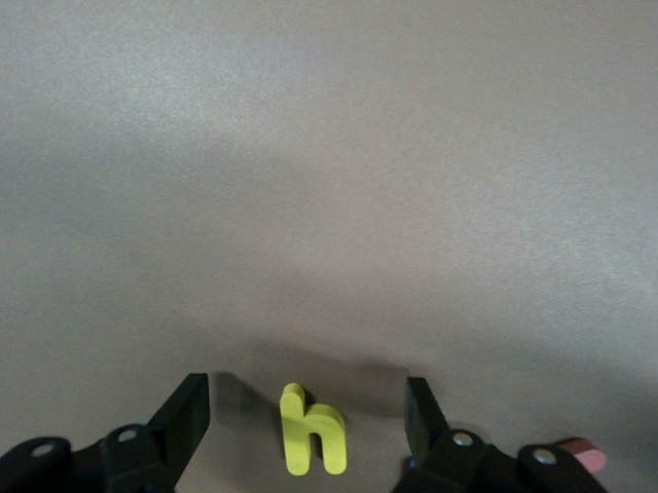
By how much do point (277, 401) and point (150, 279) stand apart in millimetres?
69

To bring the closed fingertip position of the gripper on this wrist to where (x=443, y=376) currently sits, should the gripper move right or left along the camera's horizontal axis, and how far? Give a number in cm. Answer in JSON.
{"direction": "right", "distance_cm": 5.3}

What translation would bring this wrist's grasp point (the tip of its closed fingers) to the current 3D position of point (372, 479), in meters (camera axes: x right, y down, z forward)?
(0.026, 0.029, -0.007)

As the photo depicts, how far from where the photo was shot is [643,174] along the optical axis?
5.52 inches

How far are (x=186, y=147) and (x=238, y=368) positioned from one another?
0.087 meters

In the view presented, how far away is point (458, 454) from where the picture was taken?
0.104 metres

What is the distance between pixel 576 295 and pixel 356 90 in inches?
4.33

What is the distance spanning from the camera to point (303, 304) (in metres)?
0.152

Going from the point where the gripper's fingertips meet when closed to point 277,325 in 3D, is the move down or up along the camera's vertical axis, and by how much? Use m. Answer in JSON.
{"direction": "up", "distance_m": 0.034}

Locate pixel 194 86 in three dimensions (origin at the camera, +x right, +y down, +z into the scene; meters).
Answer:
(-0.051, -0.061, 0.147)

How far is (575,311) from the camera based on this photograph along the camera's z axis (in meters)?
0.146

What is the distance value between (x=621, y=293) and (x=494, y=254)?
4.9 cm

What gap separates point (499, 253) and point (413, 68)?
74 mm

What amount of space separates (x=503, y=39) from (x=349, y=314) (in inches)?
4.45

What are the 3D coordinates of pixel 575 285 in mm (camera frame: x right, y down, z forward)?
(89, 13, 145)

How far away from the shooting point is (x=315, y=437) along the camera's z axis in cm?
15.8

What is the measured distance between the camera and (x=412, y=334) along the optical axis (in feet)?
0.495

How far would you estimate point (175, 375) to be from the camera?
0.158 m

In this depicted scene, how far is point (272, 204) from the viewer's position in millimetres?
149

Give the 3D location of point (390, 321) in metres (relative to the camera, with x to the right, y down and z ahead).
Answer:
(0.022, 0.027, 0.151)

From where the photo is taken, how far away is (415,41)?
5.53 inches

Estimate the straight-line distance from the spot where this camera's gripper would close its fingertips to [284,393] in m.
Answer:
0.018
